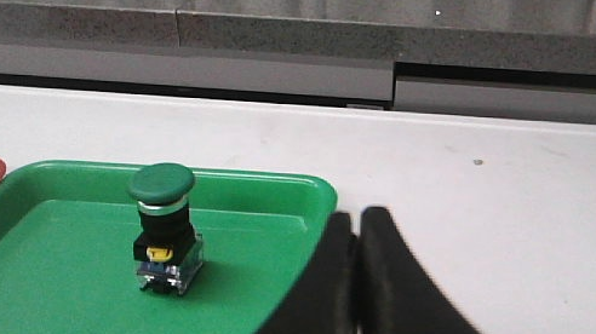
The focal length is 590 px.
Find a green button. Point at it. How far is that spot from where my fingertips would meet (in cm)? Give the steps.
Where the fingertips would meet: pixel (365, 254), depth ~ 11.7 cm
Green button: pixel (159, 184), depth ~ 35.5 cm
Ahead = object depth - fingertip depth = 35.5 - 11.7 = 23.8 cm
Right of the fingertips ~ -12.2 cm
Down from the fingertips ~ 2.2 cm
Total distance = sqrt(ahead**2 + right**2 + down**2) = sqrt(23.8**2 + (-12.2)**2 + 2.2**2) = 26.8 cm
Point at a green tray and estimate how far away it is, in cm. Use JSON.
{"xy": [64, 324], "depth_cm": 35.8}
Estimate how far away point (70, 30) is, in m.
0.638
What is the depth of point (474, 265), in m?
0.413
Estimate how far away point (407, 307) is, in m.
0.079
